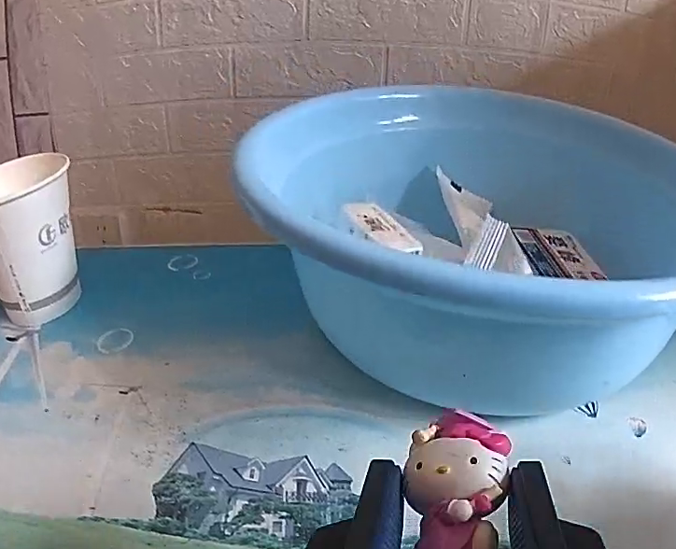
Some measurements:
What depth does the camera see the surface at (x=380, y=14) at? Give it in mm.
662

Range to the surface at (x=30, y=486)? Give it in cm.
21.2

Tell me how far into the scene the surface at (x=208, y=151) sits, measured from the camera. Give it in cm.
78.5

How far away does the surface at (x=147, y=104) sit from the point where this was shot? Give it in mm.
753

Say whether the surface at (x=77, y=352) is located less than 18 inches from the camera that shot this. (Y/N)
Y

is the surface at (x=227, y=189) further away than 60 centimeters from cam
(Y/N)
Y

